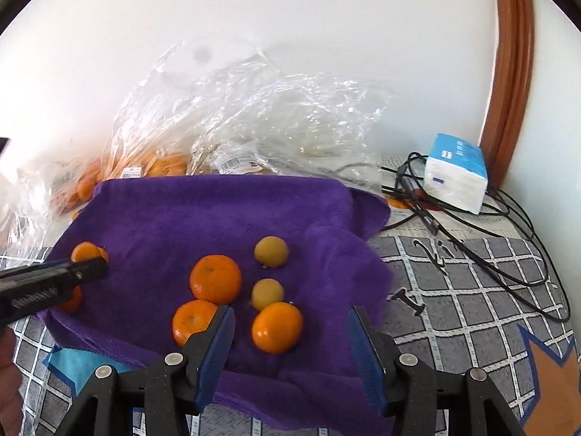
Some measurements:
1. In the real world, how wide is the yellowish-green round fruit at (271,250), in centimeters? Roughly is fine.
Roughly 3 centimeters.
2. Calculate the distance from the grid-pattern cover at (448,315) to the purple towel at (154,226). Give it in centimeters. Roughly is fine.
Looks like 32 centimeters.
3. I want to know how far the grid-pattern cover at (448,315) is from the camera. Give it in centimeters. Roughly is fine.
That's 17 centimeters.
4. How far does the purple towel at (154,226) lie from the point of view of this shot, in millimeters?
That's 261 millimeters.
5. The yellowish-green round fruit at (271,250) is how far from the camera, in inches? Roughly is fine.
The camera is 8 inches from the yellowish-green round fruit at (271,250).
